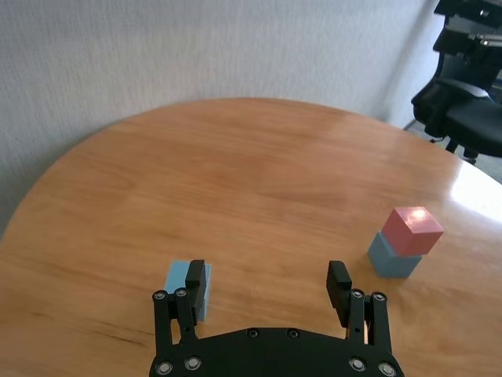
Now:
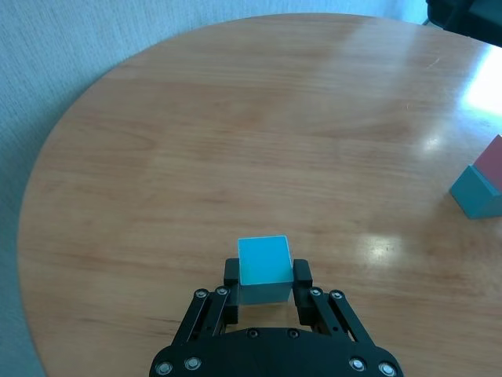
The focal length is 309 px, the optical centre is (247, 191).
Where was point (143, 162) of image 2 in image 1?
[120, 198]
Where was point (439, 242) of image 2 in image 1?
hidden
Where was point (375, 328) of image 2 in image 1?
hidden
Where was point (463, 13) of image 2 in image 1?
[441, 116]
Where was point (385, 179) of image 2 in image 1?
[316, 237]
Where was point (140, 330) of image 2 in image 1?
[79, 327]
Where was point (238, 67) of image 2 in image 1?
[219, 135]
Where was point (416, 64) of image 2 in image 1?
[368, 150]
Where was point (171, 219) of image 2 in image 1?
[130, 245]
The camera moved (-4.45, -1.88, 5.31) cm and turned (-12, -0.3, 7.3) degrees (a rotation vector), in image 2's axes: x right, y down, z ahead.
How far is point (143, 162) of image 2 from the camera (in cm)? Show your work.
In image 1: (120, 198)
Lens distortion: small
With the camera's turn undone = (120, 198) rotated by (12, 0.3, -7.3) degrees = (118, 149)
Shift in x = 118 - 143 = -25 px
Pixels from centre = 118 - 247 = -129 px
Depth = (focal length * move right - pixels from centre * move ahead) / shift = (309 * (-4.45) - (-129) * 5.31) / (-25) = (-1375.05 - (-684.99)) / (-25) = -690.06 / (-25) = 27.6 cm
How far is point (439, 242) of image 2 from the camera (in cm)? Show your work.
In image 1: hidden, so can't triangulate
Estimated depth ~ 22.1 cm
